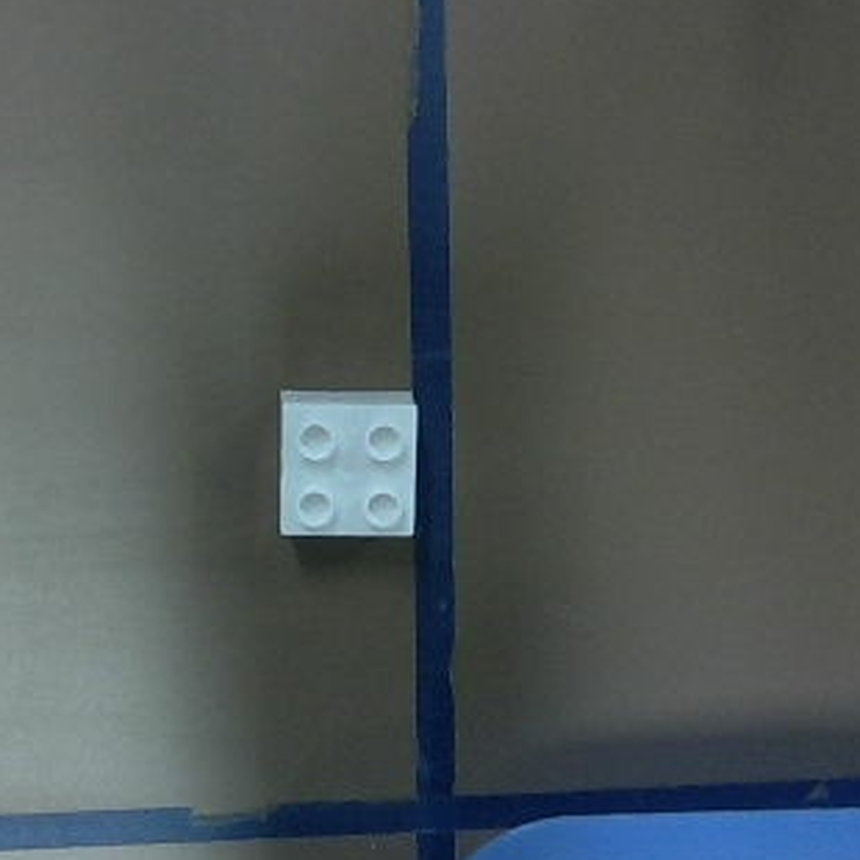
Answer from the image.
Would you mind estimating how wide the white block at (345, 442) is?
3.1 centimeters wide.
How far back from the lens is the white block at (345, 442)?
Depth: 29.9 centimeters.
